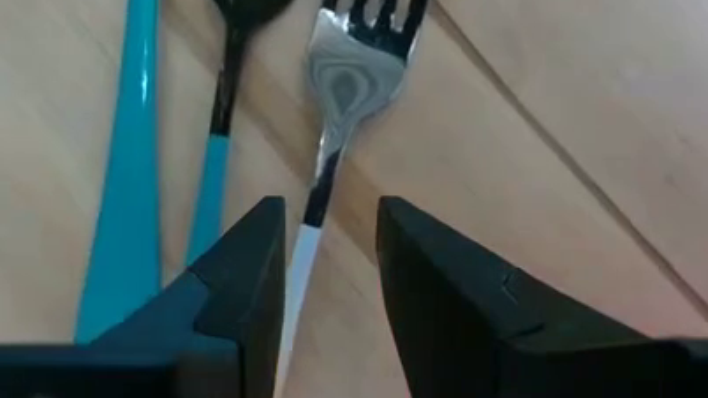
If you scanned the image starting at its right edge, which would you reach last, the silver-tined fork @ column 361, row 64 or the dark-tined teal fork @ column 238, row 11?
the dark-tined teal fork
If the arms must not cross, with one working from the image's left and the other from its right, which object goes to the right arm, the dark-tined teal fork @ column 238, row 11 or the silver-tined fork @ column 361, row 64?
the silver-tined fork
